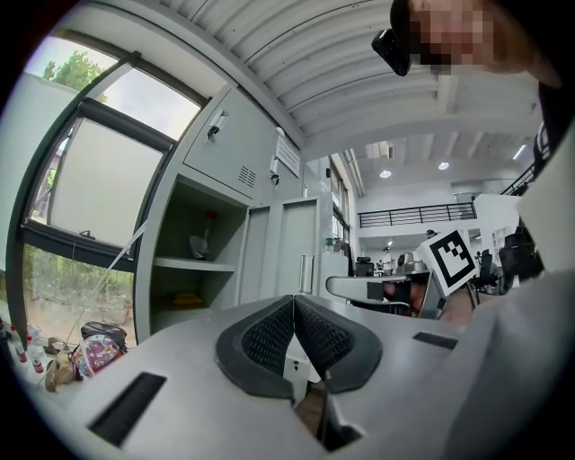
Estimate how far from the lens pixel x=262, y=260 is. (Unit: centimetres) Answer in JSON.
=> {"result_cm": 38.0}
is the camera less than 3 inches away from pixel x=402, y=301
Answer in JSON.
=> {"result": false}
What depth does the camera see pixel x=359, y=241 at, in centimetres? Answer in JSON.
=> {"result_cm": 605.2}
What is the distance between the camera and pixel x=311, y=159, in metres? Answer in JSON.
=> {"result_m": 1.839}
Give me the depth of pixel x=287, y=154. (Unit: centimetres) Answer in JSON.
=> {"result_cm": 67.8}
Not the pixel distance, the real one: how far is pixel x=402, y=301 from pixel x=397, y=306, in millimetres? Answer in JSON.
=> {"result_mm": 11}
